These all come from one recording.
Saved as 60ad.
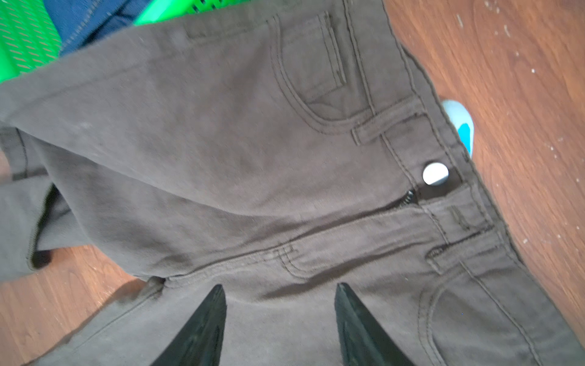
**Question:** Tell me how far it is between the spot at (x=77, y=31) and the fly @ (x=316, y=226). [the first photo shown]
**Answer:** around 28.9cm

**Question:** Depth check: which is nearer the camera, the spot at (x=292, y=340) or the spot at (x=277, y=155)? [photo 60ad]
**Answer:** the spot at (x=277, y=155)

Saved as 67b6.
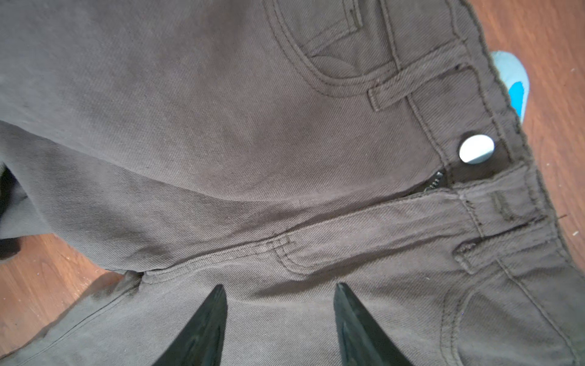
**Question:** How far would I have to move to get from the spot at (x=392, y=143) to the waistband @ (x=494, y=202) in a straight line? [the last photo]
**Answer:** around 6.9cm

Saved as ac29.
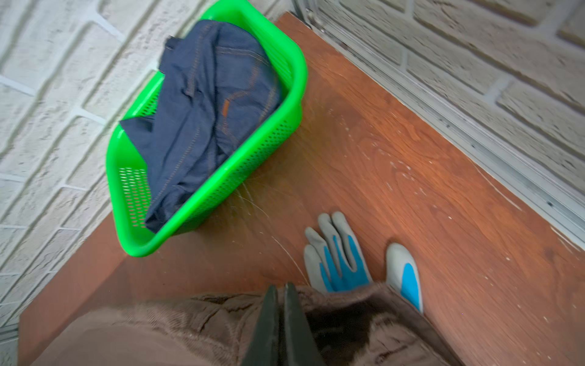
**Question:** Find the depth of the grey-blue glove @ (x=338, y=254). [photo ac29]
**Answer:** around 26.2cm

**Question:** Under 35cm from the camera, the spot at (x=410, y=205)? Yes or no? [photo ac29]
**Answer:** yes

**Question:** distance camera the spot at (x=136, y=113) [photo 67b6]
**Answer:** around 12.6cm

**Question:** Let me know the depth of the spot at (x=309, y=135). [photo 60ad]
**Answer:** around 17.8cm

